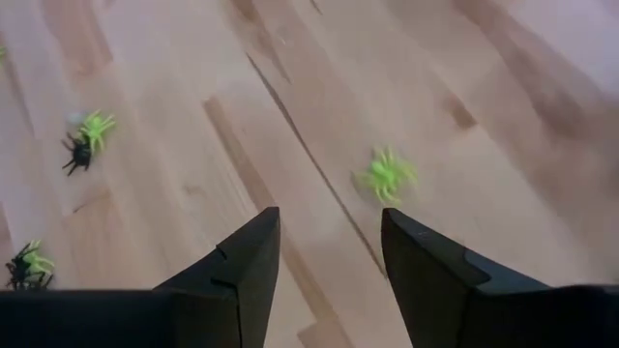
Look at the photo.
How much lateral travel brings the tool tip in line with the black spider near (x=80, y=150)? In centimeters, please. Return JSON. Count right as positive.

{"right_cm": -17.8}

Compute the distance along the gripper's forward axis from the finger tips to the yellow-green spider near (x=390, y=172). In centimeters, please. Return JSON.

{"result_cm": 6.7}

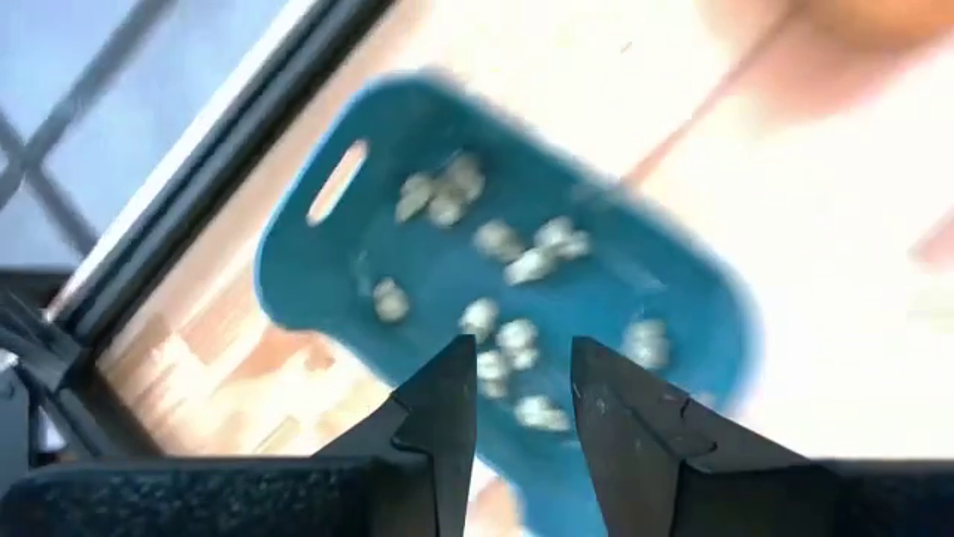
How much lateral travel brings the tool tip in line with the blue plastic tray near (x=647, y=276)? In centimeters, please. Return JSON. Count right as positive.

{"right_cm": 5.6}

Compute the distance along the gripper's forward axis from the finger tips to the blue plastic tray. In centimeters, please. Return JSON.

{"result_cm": 8.4}

